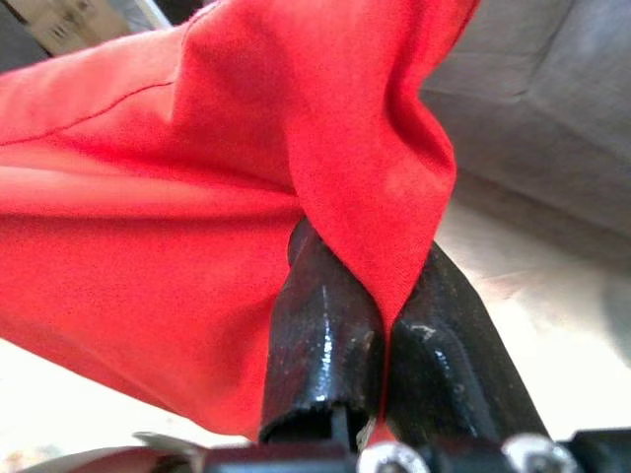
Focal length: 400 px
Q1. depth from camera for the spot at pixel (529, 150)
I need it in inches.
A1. roughly 15.9 in

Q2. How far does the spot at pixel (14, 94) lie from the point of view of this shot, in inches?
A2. roughly 4.8 in

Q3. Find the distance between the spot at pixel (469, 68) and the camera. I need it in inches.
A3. roughly 15.7 in

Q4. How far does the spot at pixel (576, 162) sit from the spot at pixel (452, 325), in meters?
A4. roughly 0.406 m

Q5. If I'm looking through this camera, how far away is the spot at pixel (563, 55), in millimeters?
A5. roughly 358 mm

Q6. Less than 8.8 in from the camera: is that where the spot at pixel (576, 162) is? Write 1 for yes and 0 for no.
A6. 0

